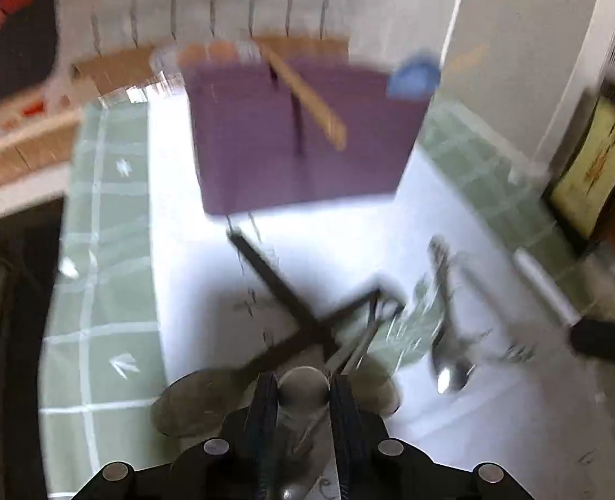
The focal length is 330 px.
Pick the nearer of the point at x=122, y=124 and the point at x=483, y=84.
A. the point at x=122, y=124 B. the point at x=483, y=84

A. the point at x=122, y=124

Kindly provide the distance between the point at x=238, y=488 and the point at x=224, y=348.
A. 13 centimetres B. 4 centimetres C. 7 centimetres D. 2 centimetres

A. 13 centimetres

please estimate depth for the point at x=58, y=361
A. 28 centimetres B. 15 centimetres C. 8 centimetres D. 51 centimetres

B. 15 centimetres

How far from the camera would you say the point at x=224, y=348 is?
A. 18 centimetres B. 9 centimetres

A. 18 centimetres

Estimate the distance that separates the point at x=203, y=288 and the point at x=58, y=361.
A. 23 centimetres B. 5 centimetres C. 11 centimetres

C. 11 centimetres

